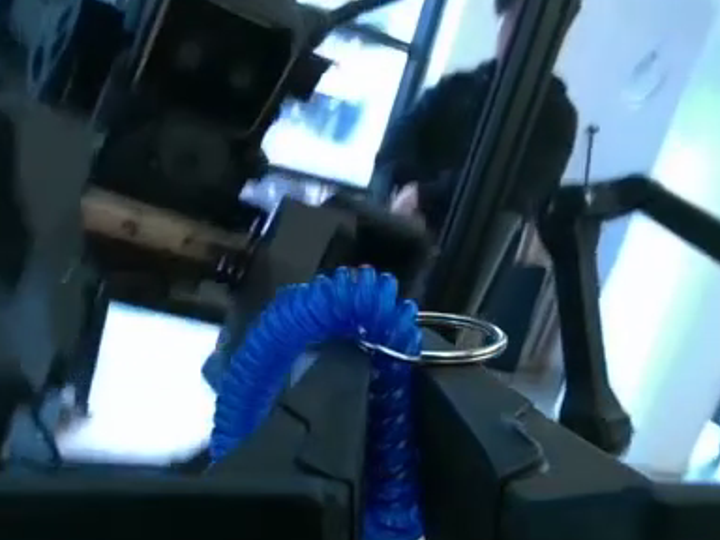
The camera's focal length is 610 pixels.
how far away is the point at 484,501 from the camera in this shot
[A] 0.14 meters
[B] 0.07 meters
B
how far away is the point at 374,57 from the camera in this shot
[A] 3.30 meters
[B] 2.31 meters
A
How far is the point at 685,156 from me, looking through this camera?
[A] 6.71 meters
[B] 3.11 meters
B
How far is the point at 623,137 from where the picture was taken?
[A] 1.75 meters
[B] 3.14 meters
B
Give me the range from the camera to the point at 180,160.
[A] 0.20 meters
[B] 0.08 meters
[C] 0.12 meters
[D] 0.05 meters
A
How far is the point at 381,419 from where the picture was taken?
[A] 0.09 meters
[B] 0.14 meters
A
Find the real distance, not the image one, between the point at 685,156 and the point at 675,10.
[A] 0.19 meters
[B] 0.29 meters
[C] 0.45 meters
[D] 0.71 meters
D
